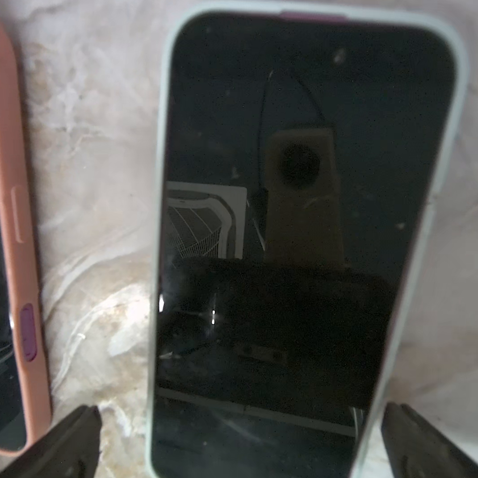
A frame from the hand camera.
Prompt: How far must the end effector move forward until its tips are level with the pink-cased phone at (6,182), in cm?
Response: 2.7 cm.

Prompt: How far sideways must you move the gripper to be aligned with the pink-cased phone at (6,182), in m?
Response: 0.074 m left.

